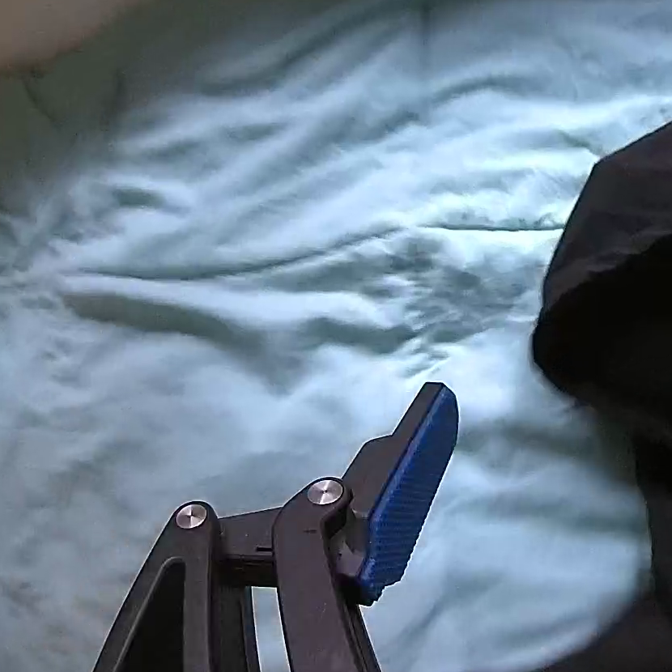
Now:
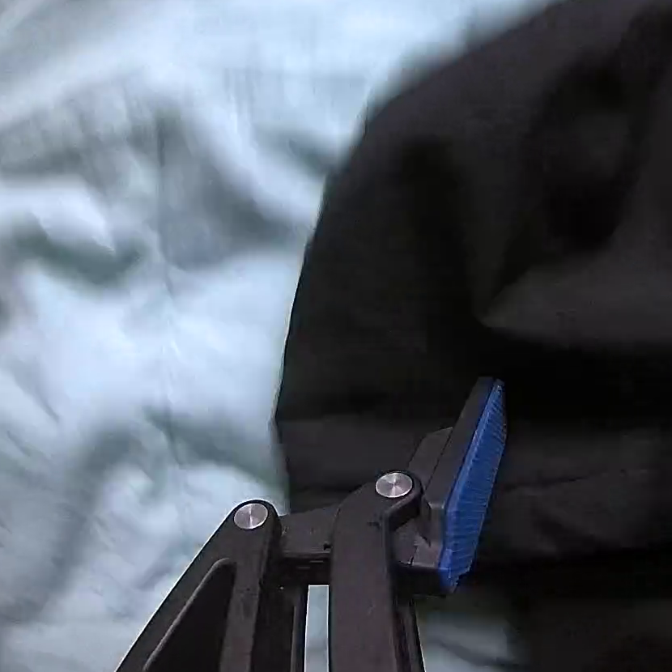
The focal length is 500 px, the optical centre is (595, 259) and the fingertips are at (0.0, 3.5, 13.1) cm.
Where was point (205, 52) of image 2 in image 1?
[429, 205]
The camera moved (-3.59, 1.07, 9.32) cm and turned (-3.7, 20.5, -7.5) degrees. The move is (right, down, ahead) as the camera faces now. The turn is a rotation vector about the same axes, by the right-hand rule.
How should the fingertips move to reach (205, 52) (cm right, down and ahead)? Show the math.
Same point in image 1: (429, 205)
Lens distortion: too large to triangulate
Estimated depth ≈ 12.7 cm
Right of the camera ≈ -14.1 cm
Down from the camera ≈ -7.5 cm
From the fingertips = (right, down, depth) − fingertips = (-14.1, -7.5, 12.7) − (0.0, 3.5, 13.1) = (-14.1, -11.0, -0.4) cm
Between the fingers? no
